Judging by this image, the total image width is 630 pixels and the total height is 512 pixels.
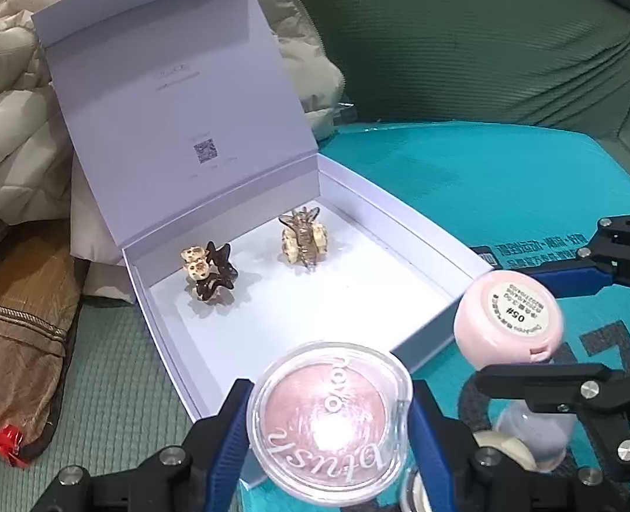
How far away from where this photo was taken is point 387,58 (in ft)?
1.635

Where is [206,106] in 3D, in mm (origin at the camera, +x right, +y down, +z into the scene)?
(-102, -141, 307)

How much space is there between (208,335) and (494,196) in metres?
0.353

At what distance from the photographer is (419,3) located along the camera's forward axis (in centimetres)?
43.6

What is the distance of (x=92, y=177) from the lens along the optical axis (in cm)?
26.8

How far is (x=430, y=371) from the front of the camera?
246mm

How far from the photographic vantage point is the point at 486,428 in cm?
20.8

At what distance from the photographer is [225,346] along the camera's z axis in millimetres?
272

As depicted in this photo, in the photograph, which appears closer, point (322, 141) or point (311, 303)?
point (311, 303)

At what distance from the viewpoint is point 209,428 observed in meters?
0.082

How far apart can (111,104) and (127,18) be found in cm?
9.4

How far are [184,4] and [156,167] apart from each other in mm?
174

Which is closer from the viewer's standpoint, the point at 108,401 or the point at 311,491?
the point at 311,491

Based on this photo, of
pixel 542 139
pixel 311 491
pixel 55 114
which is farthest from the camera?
pixel 542 139

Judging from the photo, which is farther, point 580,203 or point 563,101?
point 563,101

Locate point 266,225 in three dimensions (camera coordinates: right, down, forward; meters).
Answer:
(-0.051, -0.032, 0.371)

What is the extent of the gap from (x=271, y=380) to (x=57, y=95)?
32.2 cm

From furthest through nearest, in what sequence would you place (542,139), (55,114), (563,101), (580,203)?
(563,101) > (542,139) > (580,203) > (55,114)

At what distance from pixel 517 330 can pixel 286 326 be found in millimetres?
192

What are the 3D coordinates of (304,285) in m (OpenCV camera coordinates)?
(-0.009, 0.025, 0.310)

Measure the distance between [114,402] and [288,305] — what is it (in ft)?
0.565

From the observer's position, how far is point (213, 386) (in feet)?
0.809

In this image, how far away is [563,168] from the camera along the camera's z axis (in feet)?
1.425
